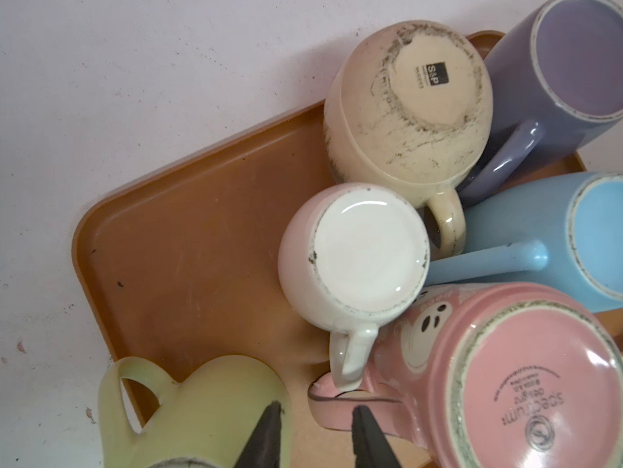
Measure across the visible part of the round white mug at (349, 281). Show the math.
Actual size: about 6.2 cm
Edges: (282, 237), (400, 314)
Size in pixels = sqrt((400 - 282)^2 + (314 - 237)^2) = 141 px
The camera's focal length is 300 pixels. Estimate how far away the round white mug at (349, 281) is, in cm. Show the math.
Depth = focal length * actual size / size in pixels = 300 * 6.2 / 141 = 13.2 cm
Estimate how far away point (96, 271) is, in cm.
20.8
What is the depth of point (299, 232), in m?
0.13
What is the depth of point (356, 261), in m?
0.13
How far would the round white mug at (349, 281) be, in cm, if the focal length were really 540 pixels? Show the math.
Depth = focal length * actual size / size in pixels = 540 * 6.2 / 141 = 23.7 cm
